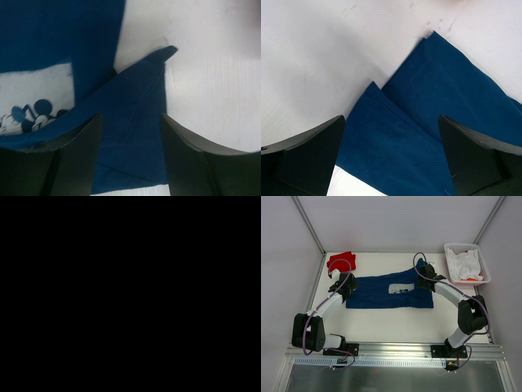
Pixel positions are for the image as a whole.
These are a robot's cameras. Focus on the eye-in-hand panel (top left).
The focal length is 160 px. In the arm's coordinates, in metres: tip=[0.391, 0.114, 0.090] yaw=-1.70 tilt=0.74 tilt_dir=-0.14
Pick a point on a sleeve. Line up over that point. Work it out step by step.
Sleeve: at (134, 119)
Spot straight below the gripper: (129, 105)
Gap right in the picture ≈ 0.007 m
Gap up in the picture ≈ -0.019 m
Picture right, in the arm's axes = (cos(yaw), sin(yaw)) = (cos(-1.70), sin(-1.70)) = (-0.129, -0.992)
Picture up, in the arm's axes = (-sin(yaw), cos(yaw)) = (0.992, -0.129)
Move = gap right × picture right + gap up × picture up = 0.007 × (-0.129, -0.992) + (-0.019) × (0.992, -0.129) = (-0.020, -0.004) m
Target = tip + move = (0.391, 0.114) + (-0.020, -0.004) = (0.371, 0.110) m
Length of the move = √((-0.020)² + (-0.004)²) = 0.02040 m
Lined up to begin with (within 0.02 m)? 0.02040 ≥ 0.02, so no
